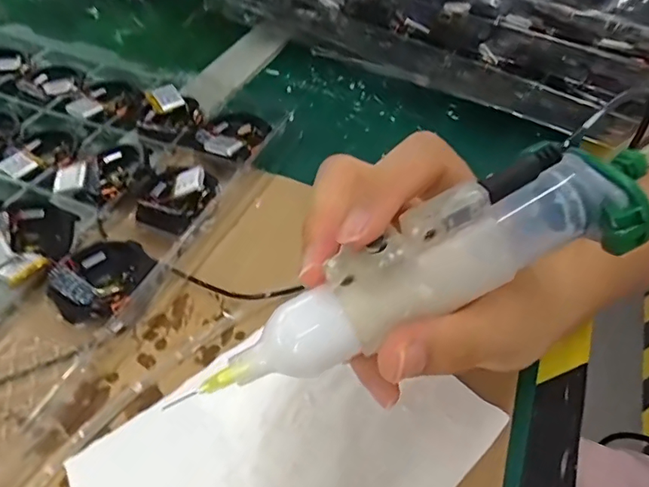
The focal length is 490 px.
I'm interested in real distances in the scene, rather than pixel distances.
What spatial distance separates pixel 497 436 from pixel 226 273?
16.9 centimetres

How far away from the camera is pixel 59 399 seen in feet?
0.78

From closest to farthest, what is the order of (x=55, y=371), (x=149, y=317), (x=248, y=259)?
1. (x=55, y=371)
2. (x=149, y=317)
3. (x=248, y=259)

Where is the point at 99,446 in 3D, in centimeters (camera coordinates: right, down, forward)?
(-10.2, 9.2, 22.2)

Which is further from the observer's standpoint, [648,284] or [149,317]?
[648,284]

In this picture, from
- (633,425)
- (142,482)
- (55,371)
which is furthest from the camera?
(633,425)

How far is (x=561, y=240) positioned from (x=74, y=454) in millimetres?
220

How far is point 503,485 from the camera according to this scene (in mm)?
225

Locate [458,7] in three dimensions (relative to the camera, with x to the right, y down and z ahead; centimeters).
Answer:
(10.1, -17.7, 36.8)

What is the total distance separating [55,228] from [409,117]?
0.914 ft

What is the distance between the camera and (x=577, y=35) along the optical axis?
0.34 m

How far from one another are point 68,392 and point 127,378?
27 millimetres

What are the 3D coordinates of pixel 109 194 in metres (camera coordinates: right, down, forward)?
(-0.136, -0.031, 0.310)

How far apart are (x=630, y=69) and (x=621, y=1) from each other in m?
0.04

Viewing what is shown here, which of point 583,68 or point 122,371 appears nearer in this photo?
point 122,371

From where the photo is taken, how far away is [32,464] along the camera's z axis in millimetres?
219

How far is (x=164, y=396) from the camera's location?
241 millimetres

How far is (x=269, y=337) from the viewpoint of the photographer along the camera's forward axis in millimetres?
153

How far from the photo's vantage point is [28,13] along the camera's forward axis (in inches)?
22.69

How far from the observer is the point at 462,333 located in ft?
0.50

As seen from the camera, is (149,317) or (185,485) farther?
(149,317)

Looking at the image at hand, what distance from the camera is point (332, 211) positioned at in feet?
0.54

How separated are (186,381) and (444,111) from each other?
0.30 metres
